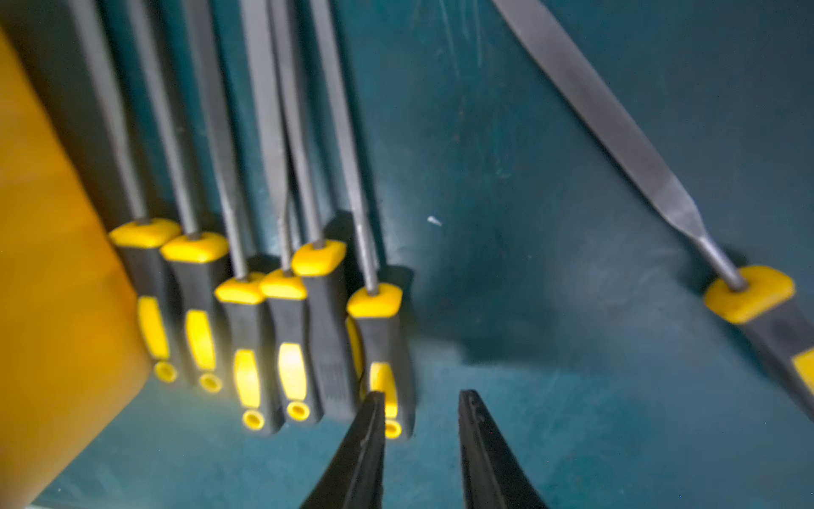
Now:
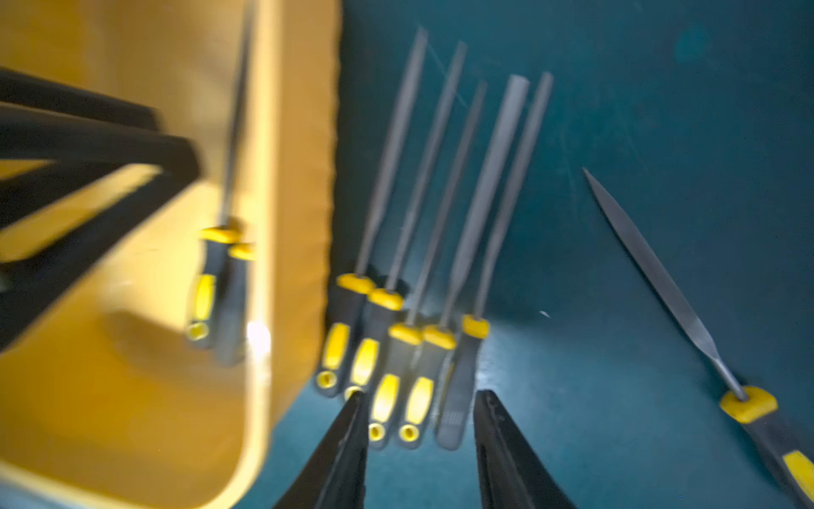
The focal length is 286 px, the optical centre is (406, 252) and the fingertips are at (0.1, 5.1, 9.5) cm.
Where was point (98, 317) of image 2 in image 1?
out of view
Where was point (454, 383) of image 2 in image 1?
[317, 341]
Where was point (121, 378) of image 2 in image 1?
out of view
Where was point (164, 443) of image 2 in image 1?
out of view
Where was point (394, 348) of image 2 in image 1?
[232, 314]
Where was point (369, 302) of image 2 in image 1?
[167, 259]
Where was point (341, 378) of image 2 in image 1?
[184, 366]
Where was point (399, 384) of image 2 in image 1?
[257, 359]
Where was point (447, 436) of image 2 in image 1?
[340, 404]
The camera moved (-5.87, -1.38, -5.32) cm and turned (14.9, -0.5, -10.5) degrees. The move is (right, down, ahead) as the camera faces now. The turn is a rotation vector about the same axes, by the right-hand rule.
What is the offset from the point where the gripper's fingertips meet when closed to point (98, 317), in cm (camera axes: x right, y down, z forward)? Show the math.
Match in image 1: out of view, so can't triangulate
Depth: about 16.6 cm
Right of the camera: about -18.0 cm
Down from the camera: about 3.5 cm
Offset = (right, down, depth) - fingertips = (-18.0, 3.5, 16.6) - (0.1, 5.1, 9.5) = (-18.1, -1.6, 7.1) cm
Between the fingers? no
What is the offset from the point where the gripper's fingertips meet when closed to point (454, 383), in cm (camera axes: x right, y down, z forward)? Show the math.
Match in image 1: (317, 341)
Lens distortion: small
With the camera's turn undone = (317, 341) rotated by (-14.9, 0.5, 10.5) degrees = (286, 410)
Disparity in x = 286 - 454 = -168 px
Pixels from centre = 286 - 406 = -120 px
Depth = (focal length * move right - pixels from centre * move ahead) / disparity = (286 * (-5.87) - (-120) * (-5.32)) / (-168) = (-1678.82 - 638.4) / (-168) = -2317.22 / (-168) = 13.8 cm
Right of the camera: about 2.3 cm
Down from the camera: about 5.9 cm
Offset = (right, down, depth) - fingertips = (2.3, 5.9, 13.8) - (0.1, 5.1, 9.5) = (2.2, 0.8, 4.3) cm
Between the fingers? no
